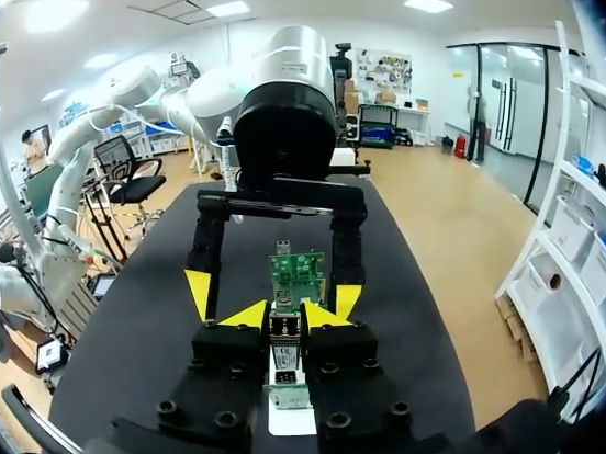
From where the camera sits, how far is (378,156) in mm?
3283

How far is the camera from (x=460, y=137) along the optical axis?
3.31m

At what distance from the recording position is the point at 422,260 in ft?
4.88

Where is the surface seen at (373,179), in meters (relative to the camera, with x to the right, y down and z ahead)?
(0.831, -0.555, 2.599)

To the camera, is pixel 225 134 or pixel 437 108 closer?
pixel 225 134

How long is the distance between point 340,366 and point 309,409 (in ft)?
0.79

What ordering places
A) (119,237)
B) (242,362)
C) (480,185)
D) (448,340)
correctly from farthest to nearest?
(480,185) → (119,237) → (448,340) → (242,362)

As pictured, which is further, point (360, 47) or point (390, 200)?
point (360, 47)

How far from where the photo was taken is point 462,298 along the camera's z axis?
1168 millimetres

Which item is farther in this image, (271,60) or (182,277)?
(182,277)

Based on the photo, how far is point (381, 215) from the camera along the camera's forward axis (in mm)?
598

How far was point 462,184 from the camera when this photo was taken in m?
2.47

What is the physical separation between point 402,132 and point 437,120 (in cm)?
96.0

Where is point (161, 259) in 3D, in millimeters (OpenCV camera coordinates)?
(-335, 80, 478)

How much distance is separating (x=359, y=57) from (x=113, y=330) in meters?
4.50

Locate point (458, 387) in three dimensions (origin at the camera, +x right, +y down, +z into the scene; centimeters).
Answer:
(22.8, 23.6, 21.8)

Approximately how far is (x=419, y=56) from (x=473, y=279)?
159.80 inches

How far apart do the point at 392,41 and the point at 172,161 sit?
4534mm

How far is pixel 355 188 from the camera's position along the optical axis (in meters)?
0.18

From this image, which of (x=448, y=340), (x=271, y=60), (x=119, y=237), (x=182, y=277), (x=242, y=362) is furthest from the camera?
(x=119, y=237)

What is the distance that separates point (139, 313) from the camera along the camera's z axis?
345 millimetres

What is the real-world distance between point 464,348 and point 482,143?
381.6cm

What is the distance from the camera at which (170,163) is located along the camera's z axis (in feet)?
11.29
